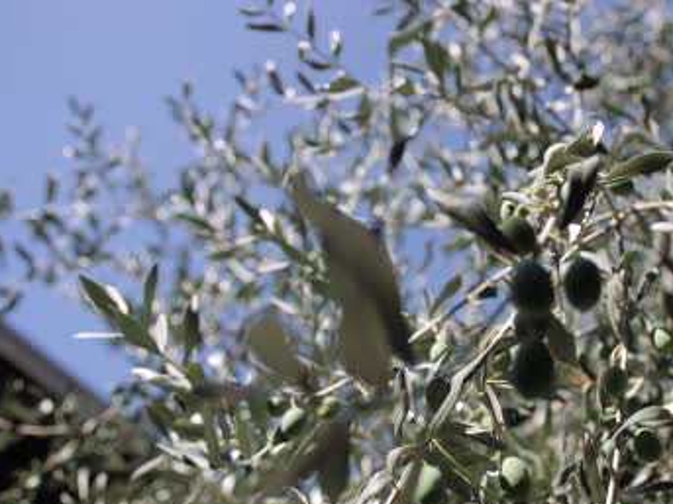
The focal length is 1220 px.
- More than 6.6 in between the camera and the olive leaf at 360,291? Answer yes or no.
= Yes
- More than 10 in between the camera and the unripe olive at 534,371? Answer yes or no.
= Yes
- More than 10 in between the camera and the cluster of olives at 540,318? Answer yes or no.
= Yes
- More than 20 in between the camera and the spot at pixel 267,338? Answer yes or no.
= No
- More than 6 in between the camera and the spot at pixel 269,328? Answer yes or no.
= Yes
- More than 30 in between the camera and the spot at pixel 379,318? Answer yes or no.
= No
